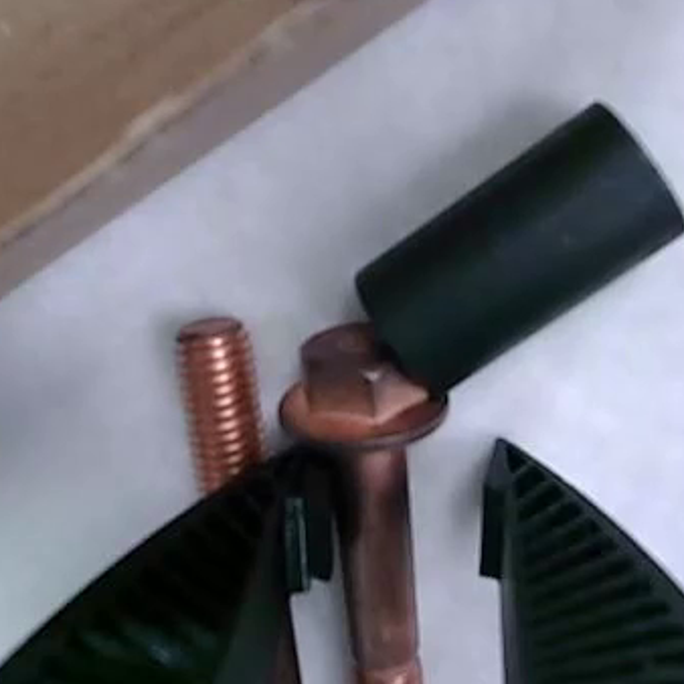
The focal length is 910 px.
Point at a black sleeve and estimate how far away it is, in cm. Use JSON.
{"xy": [519, 270], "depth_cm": 10.3}
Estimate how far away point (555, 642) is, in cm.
9.2
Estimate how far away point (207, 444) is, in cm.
12.4
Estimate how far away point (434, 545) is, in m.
0.131
